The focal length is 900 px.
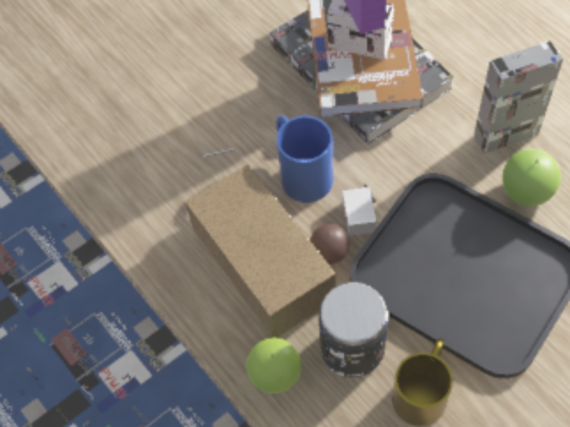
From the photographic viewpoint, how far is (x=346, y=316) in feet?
3.57

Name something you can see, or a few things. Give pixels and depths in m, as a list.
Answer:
- box (516, 96): 1.238 m
- mug (306, 145): 1.321 m
- block (359, 210): 1.270 m

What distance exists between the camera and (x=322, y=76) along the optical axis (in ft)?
4.48

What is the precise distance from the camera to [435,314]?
121.2 centimetres

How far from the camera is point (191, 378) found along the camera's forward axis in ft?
6.54

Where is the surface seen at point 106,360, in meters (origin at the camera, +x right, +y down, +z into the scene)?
(-0.401, 0.332, 2.026)

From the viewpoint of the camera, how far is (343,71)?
4.491 feet

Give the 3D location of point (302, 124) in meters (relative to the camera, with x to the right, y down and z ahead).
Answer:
(0.025, -0.125, 1.275)

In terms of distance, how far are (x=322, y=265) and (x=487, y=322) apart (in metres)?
0.24

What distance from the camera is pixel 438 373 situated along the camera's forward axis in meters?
1.14

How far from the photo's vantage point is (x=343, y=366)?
114.1 cm

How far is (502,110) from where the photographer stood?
1.26 metres

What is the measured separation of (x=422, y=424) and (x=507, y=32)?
67.7 centimetres

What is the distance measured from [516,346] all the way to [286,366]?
1.026 ft

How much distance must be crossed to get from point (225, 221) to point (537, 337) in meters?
0.45
